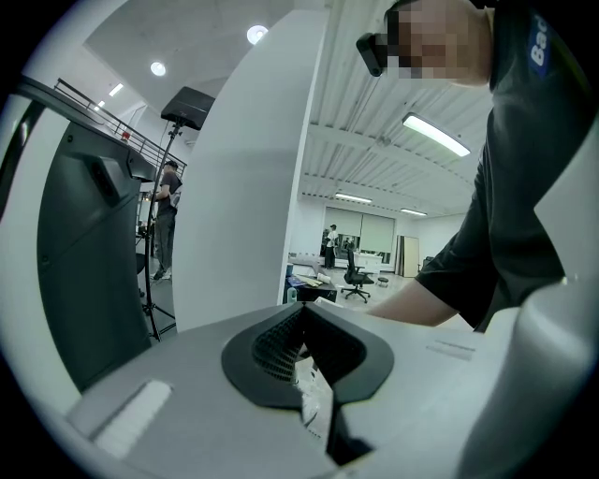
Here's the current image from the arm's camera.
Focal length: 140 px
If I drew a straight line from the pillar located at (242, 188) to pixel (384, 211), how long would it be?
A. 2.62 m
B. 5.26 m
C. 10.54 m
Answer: B. 5.26 m
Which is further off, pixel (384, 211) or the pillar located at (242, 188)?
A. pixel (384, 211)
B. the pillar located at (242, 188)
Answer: A. pixel (384, 211)
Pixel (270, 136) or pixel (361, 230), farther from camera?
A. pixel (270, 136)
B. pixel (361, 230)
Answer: B. pixel (361, 230)
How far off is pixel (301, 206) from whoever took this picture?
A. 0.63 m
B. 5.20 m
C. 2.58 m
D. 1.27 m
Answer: B. 5.20 m
